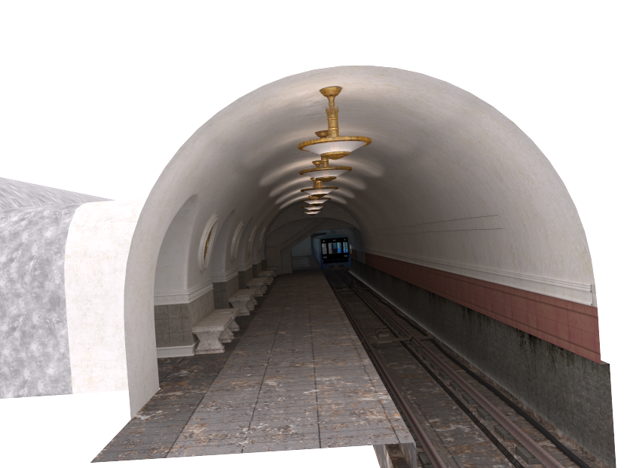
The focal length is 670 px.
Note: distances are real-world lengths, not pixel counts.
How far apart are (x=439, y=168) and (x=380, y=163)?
3478 millimetres

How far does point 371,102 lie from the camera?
10.0 meters

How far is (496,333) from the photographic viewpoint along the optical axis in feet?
41.5

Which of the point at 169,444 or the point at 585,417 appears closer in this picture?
the point at 169,444

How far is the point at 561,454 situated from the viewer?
8771mm

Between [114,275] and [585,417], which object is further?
[114,275]

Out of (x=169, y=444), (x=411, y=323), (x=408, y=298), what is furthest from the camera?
(x=408, y=298)

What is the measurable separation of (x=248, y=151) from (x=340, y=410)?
551 centimetres

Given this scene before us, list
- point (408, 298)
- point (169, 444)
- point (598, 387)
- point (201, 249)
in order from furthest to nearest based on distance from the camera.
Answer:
1. point (408, 298)
2. point (201, 249)
3. point (598, 387)
4. point (169, 444)

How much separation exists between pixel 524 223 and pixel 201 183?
496 centimetres

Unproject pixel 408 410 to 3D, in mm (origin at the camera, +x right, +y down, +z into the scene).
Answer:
(1512, 2778, 10527)

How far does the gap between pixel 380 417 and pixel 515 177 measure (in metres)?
4.02

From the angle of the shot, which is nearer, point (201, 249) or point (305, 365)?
point (305, 365)

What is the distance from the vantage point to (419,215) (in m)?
17.9

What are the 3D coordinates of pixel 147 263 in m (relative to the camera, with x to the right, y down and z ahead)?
(-2.23, 0.40, 8.96)

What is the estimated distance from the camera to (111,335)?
31.2 ft

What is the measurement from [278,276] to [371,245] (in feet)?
18.5

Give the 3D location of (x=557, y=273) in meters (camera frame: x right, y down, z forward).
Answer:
(3.29, 0.54, 9.10)

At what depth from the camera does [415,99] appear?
30.1 feet

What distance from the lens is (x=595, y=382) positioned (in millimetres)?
8376

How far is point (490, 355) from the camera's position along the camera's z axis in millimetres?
13169

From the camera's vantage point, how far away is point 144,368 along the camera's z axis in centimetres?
870

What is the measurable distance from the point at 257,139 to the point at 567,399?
6.18 metres
